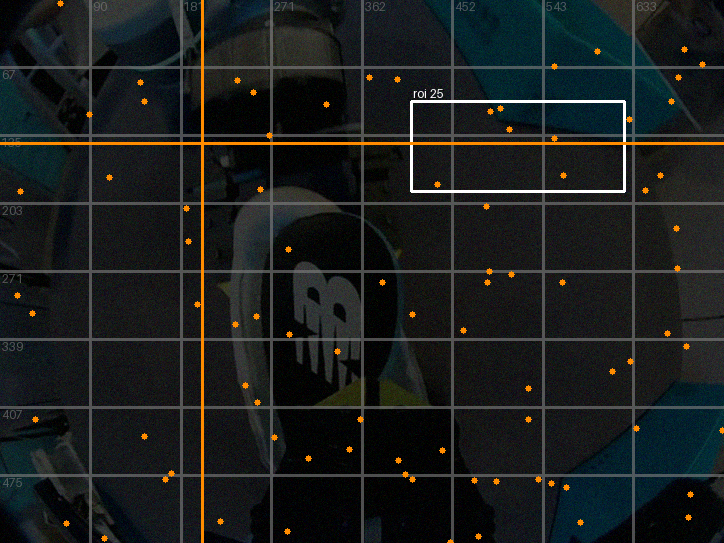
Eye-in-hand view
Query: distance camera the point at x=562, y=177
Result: About 9.5 inches
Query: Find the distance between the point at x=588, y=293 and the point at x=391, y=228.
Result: About 9.1 inches
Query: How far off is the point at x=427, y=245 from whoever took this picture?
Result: About 8.8 inches
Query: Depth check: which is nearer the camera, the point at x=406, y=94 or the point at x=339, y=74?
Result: The point at x=339, y=74
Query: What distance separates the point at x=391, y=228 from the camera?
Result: About 6.6 inches
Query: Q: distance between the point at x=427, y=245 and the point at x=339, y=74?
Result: About 6.3 inches
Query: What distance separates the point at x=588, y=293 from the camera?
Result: About 8.6 inches
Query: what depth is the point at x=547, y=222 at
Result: About 9.1 inches
